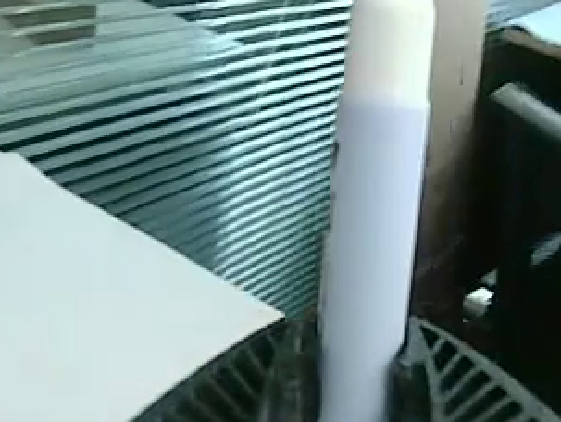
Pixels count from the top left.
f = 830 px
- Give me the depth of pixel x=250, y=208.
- 1.29 meters.
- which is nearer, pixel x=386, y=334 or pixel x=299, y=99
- Pixel x=386, y=334.
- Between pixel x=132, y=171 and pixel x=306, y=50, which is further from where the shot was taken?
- Pixel x=306, y=50.
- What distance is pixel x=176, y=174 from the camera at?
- 1.15 meters.
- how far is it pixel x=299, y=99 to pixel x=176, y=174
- 0.26 meters.
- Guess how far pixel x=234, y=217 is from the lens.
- 1.27 meters.
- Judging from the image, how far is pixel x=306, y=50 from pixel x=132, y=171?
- 0.35 meters.
